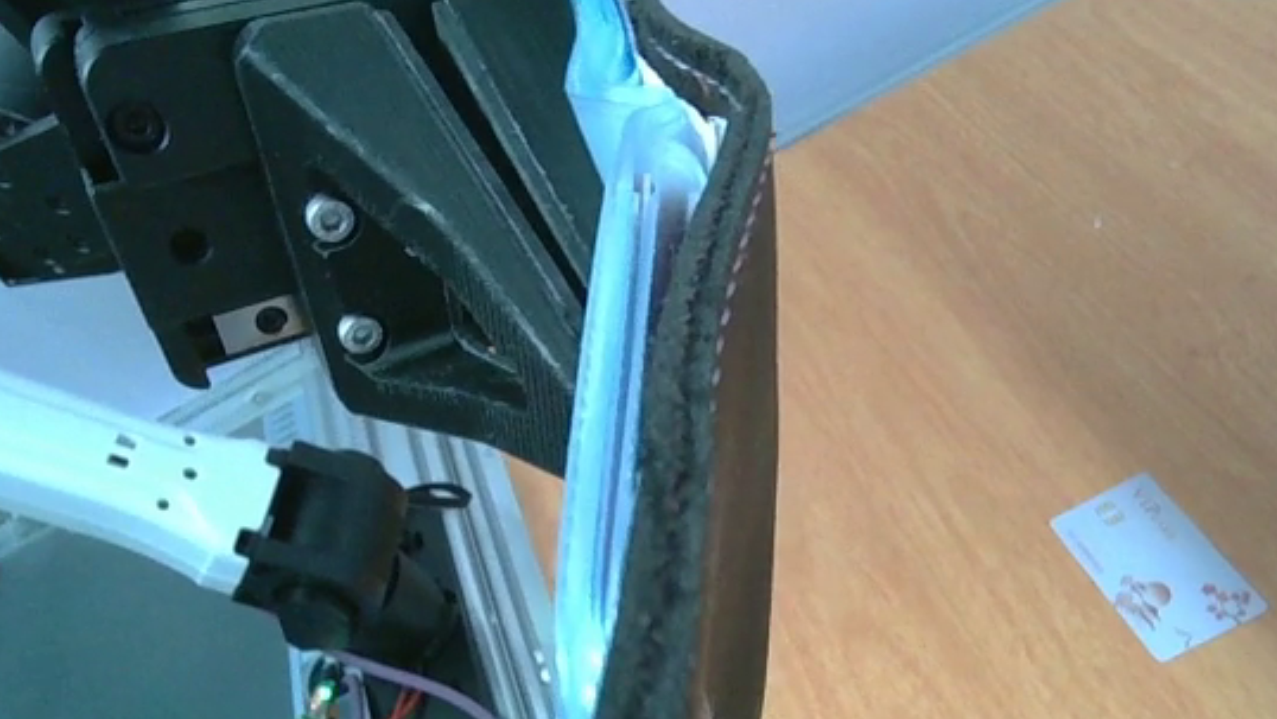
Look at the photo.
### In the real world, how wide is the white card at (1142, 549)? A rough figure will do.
5 centimetres, roughly.

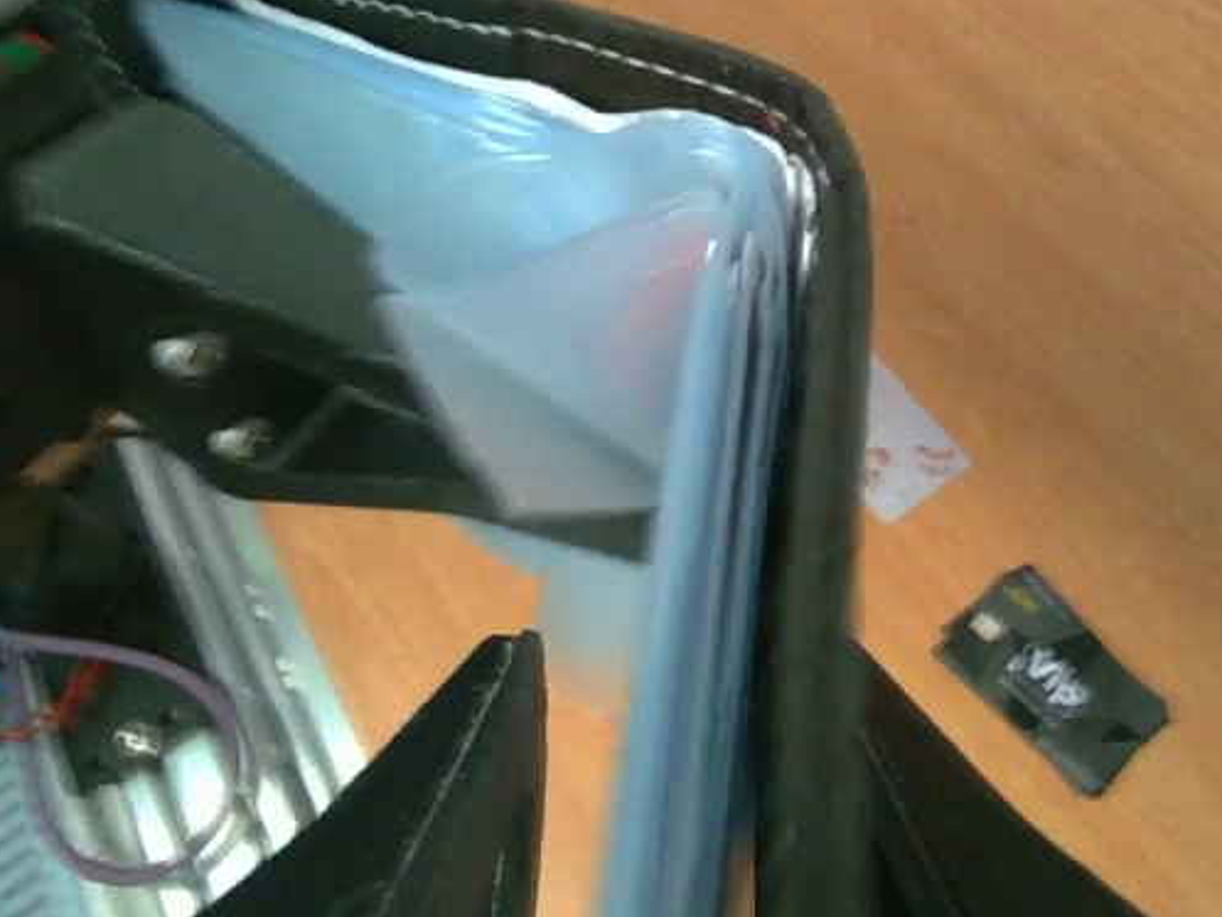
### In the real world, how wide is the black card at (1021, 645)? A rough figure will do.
5 centimetres, roughly.

